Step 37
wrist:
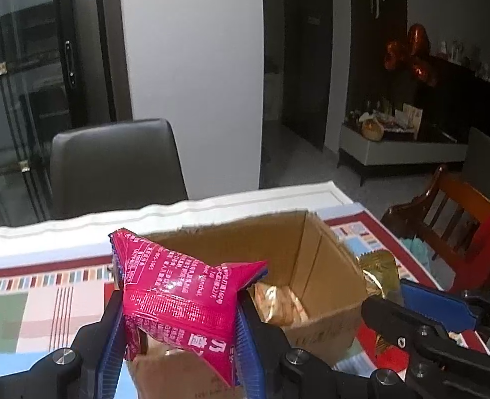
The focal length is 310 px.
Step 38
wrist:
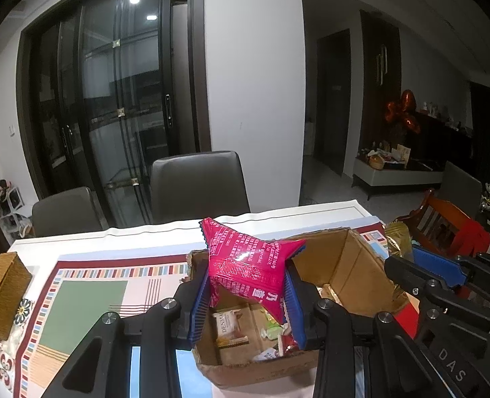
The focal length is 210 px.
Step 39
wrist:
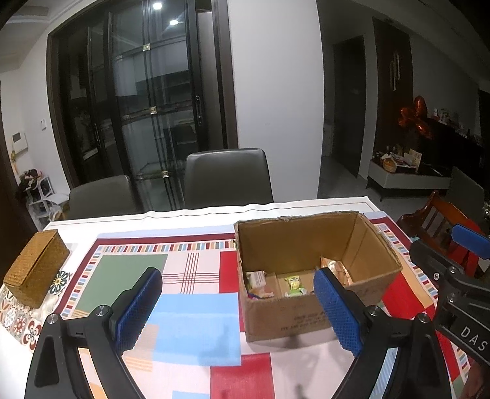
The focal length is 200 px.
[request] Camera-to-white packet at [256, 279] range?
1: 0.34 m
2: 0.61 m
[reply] 1
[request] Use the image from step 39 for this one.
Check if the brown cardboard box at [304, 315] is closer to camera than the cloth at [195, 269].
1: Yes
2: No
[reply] 1
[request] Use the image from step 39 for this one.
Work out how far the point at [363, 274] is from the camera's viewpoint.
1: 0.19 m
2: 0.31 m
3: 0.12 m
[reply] 2
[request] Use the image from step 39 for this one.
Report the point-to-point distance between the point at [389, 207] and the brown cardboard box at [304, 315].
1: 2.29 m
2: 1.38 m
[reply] 1
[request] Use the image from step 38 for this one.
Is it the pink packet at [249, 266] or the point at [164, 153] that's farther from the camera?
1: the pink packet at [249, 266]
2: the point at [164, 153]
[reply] 2
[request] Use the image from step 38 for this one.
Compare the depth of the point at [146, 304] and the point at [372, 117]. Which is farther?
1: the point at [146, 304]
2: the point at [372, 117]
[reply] 2
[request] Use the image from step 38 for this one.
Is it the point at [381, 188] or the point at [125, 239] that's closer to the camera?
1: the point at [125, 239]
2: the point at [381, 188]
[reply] 1
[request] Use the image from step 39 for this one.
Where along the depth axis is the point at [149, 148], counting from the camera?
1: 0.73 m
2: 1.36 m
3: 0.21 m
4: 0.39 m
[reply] 2
